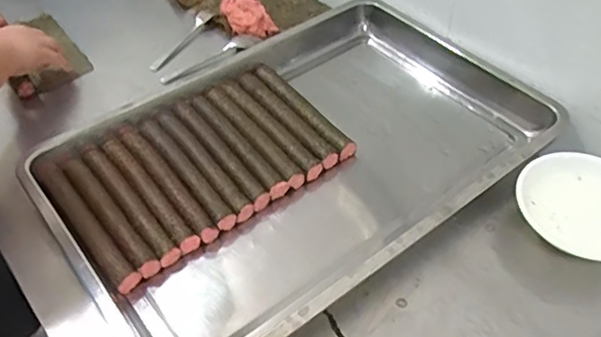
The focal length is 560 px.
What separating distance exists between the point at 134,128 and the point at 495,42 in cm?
48.8

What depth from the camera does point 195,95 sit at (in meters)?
0.754

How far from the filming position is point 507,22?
729 millimetres

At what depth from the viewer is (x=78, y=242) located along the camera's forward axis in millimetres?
599

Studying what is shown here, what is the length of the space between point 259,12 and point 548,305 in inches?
23.63

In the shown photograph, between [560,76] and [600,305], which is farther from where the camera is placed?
[560,76]

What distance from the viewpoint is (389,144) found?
0.731 m

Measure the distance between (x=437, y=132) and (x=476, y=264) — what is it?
20.1 centimetres

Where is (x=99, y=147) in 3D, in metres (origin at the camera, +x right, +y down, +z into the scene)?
(-0.250, -0.026, 0.694)

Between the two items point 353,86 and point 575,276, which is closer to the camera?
point 575,276

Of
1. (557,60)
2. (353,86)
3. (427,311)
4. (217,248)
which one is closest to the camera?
(427,311)

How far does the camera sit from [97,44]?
888 millimetres

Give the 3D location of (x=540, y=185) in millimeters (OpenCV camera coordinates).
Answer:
(278, 19, 648)

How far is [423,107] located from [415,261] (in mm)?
247

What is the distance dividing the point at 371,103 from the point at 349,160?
4.13 inches

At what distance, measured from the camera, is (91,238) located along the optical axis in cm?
60.3

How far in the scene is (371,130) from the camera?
74.4 cm

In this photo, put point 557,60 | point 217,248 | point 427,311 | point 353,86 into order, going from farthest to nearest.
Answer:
point 353,86, point 557,60, point 217,248, point 427,311

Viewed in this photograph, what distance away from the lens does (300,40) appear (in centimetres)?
83.4

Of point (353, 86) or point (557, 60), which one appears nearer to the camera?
point (557, 60)

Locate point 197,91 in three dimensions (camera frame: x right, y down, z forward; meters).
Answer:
(-0.141, -0.105, 0.761)

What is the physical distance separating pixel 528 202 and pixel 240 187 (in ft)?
1.071

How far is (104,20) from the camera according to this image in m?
0.939
